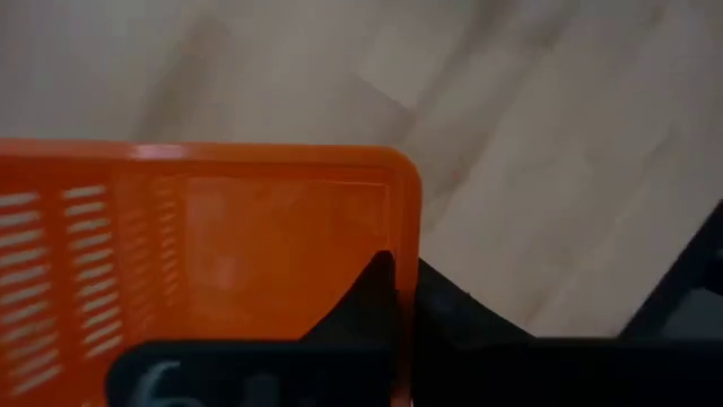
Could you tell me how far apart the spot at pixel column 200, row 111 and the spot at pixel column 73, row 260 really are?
Approx. 4.2 inches.
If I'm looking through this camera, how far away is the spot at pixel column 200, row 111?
Approx. 8.7 inches.
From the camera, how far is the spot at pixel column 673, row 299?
Approx. 9.8 inches.
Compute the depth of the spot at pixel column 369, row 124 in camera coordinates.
Approx. 8.9 inches.
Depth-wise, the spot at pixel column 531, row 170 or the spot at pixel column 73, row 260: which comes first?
The spot at pixel column 73, row 260.
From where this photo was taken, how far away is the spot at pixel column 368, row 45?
Approx. 8.7 inches.
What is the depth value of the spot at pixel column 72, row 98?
Approx. 8.6 inches.
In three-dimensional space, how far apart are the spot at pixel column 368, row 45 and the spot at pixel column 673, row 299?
Approx. 10.5 inches.
